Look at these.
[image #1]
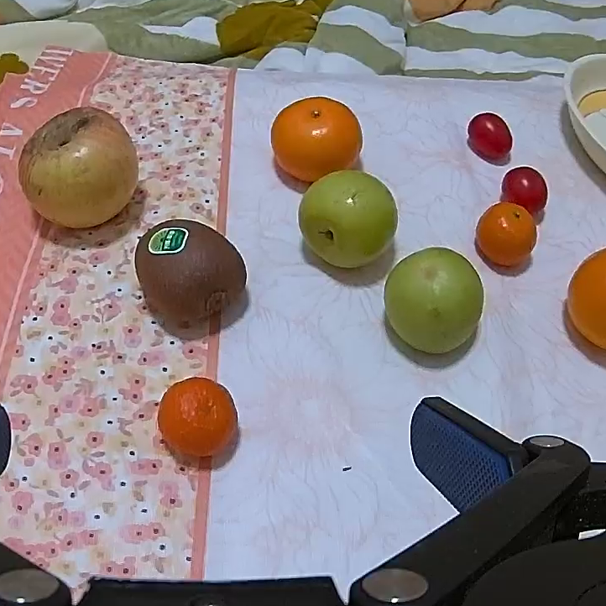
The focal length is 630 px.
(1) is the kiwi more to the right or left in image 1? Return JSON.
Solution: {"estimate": "left"}
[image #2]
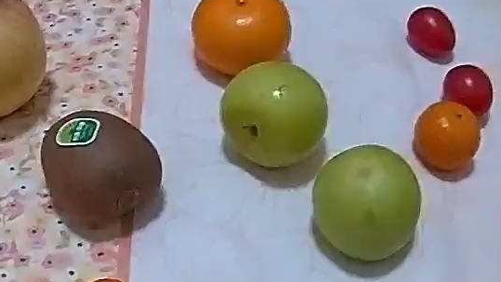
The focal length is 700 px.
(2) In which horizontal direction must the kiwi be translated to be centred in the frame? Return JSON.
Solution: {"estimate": "right"}
